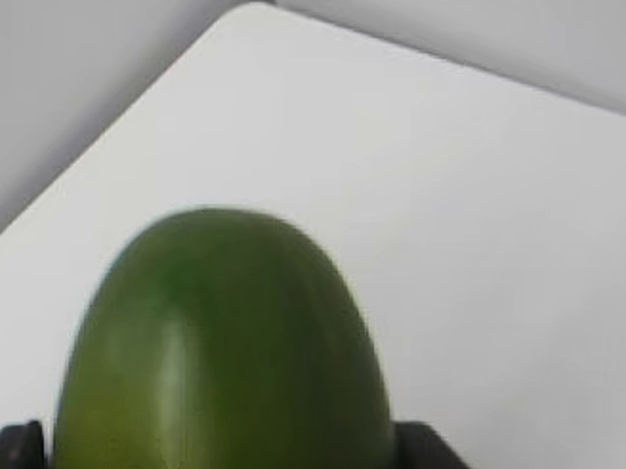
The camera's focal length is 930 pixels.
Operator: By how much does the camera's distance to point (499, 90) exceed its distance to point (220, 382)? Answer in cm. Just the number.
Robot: 47.9
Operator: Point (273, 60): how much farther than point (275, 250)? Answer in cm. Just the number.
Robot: 57.9
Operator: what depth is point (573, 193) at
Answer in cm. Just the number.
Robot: 50.2
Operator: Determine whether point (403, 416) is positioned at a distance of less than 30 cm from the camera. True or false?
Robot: False.
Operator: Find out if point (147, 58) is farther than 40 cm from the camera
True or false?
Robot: True.
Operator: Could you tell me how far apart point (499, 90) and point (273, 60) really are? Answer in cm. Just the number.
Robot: 17.8
